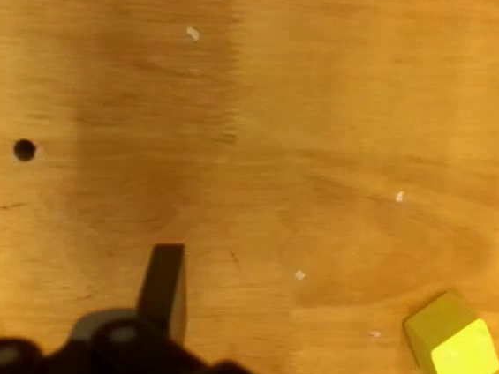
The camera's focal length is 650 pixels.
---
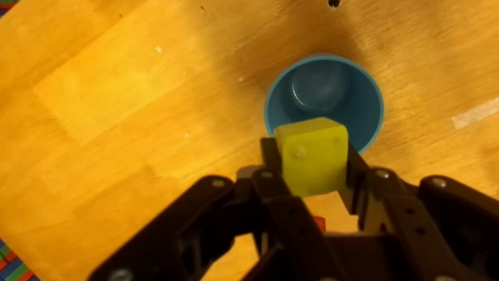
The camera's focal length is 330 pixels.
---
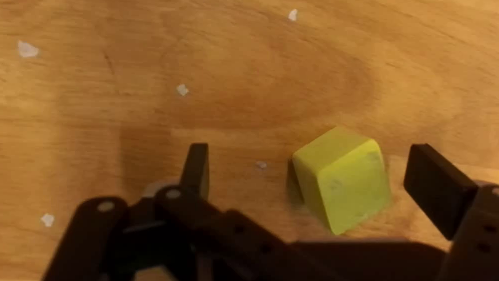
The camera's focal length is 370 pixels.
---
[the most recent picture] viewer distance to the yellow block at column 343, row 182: 158 millimeters
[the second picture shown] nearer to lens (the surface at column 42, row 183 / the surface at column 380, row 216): The surface at column 380, row 216
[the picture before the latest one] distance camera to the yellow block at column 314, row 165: 144 millimeters
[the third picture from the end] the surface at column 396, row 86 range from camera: 293 millimeters
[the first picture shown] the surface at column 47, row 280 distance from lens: 289 millimeters
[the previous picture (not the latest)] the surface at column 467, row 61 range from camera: 273 millimeters
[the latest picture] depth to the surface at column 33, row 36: 152 millimeters
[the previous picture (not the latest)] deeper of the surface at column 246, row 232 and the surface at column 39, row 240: The surface at column 39, row 240
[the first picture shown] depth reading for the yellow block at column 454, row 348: 299 millimeters
